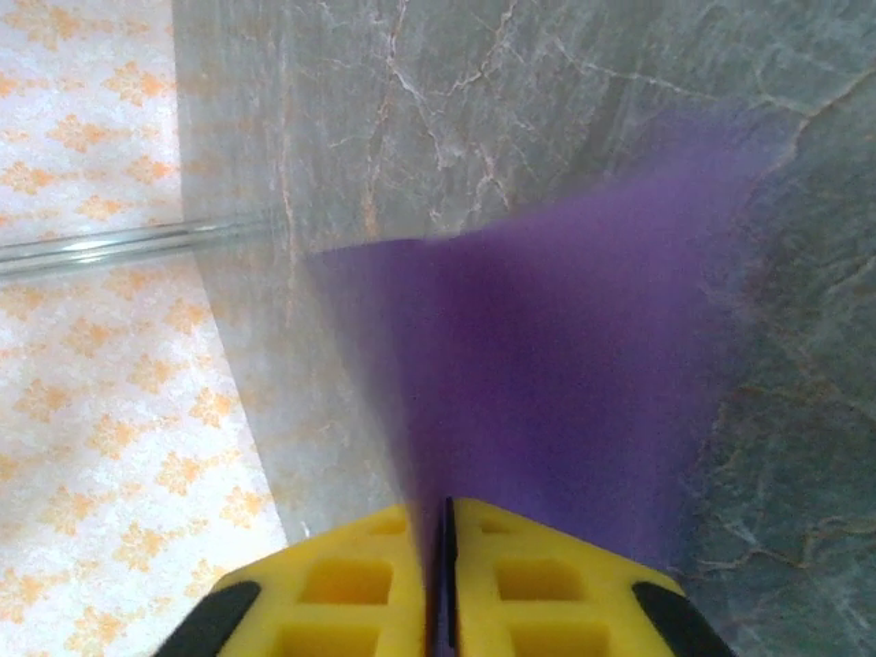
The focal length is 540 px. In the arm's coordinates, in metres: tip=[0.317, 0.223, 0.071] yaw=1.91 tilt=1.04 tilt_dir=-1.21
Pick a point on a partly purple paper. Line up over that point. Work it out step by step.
Partly purple paper: pixel (539, 352)
Going straight down, the gripper lands at: (654, 427)
Error right in the image ≈ -0.032 m
Error up in the image ≈ 0.006 m
Image right, in the arm's axes = (cos(yaw), sin(yaw)) = (cos(1.91), sin(1.91)) = (-0.333, 0.943)
Image up, in the arm's axes = (-sin(yaw), cos(yaw)) = (-0.943, -0.333)
Move = error right × image right + error up × image up = -0.032 × (-0.333, 0.943) + 0.006 × (-0.943, -0.333) = (0.005, -0.032) m
New position = tip + move = (0.317, 0.223) + (0.005, -0.032) = (0.322, 0.191) m
Distance to move = √(0.005² + (-0.032)²) = 0.032 m
Already lined up (within 0.02 m)? 0.032 ≥ 0.02, so no
